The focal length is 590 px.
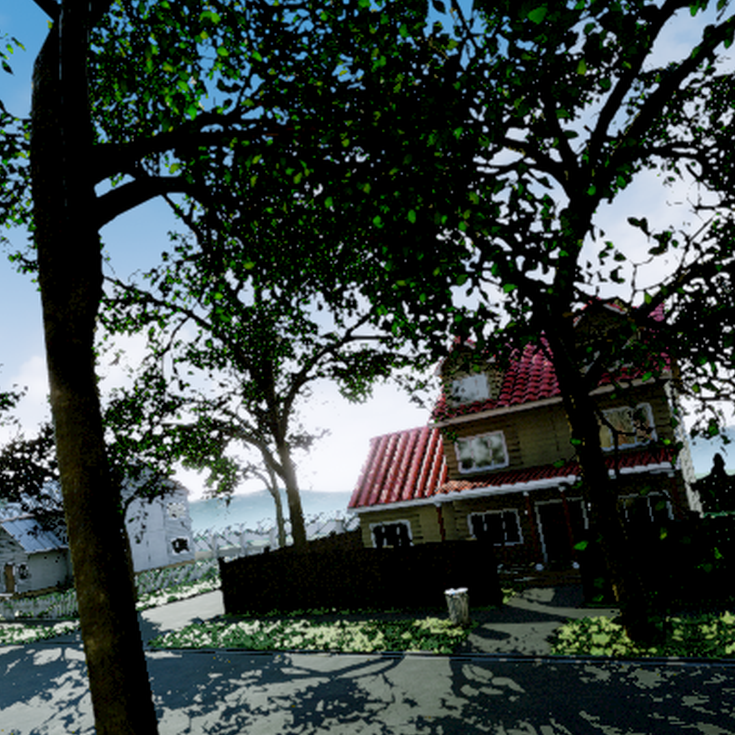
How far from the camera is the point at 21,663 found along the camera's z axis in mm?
18640

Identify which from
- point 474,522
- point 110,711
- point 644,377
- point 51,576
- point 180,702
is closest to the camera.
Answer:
point 110,711

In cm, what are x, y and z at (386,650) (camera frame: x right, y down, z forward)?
(49, 742, 1472)

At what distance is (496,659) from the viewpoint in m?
12.9

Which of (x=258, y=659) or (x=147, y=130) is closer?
(x=258, y=659)

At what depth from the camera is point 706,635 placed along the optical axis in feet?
41.0

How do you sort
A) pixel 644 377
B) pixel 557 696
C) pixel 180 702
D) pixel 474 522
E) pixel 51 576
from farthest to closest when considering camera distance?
pixel 51 576
pixel 474 522
pixel 180 702
pixel 557 696
pixel 644 377

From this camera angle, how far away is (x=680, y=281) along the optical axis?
13.2 meters

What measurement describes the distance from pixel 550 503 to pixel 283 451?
11.2 meters

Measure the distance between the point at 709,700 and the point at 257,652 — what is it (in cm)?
1143

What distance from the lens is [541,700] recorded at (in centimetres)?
1019

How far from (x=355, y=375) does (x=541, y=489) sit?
9.41 meters

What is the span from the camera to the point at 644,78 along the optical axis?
17.3m

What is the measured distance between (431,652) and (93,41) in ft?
58.2

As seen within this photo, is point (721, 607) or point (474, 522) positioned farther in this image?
point (474, 522)

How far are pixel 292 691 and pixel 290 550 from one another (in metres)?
15.1

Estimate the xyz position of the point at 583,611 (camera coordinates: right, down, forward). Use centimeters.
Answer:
(573, 662, 1575)

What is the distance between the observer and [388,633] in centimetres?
1589

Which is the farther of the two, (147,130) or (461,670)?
(147,130)

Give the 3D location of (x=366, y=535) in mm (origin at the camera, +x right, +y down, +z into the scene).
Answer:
(-102, 7860, 26632)

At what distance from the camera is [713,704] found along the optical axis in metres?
9.29

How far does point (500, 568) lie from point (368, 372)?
415 inches

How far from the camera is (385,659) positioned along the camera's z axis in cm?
1393
